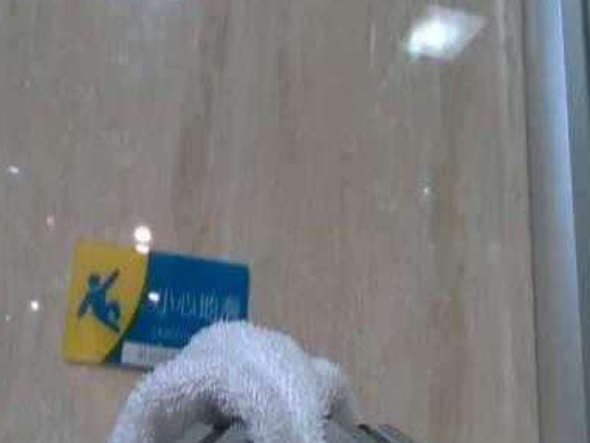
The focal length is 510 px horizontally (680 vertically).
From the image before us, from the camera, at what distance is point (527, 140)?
17.70 inches

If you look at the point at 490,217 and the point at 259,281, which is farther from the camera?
the point at 490,217

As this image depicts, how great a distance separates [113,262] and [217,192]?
8.4cm

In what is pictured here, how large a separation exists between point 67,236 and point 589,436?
0.385m

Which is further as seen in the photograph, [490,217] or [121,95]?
[490,217]

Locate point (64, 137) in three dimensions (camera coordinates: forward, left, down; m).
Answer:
(0.355, 0.166, -0.046)

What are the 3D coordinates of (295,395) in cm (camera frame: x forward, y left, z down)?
(16.5, 0.0, 4.3)

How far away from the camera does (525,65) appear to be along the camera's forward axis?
465mm

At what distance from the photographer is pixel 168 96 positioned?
379 mm

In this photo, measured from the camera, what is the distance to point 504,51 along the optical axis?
18.26 inches

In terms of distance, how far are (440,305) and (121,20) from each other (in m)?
0.296

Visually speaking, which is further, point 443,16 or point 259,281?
point 443,16

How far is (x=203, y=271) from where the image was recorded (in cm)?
35.7

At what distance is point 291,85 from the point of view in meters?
0.406

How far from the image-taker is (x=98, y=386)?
325mm

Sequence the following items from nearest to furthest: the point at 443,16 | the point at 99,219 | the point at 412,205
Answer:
the point at 99,219
the point at 412,205
the point at 443,16

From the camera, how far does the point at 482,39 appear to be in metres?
0.461

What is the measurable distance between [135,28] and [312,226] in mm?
177

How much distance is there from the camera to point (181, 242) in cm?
35.9

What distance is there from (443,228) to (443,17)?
145mm

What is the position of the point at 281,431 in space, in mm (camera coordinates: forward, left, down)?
(159, 4, 50)

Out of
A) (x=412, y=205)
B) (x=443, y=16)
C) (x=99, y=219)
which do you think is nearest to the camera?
(x=99, y=219)

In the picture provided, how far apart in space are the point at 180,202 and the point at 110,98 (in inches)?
3.11
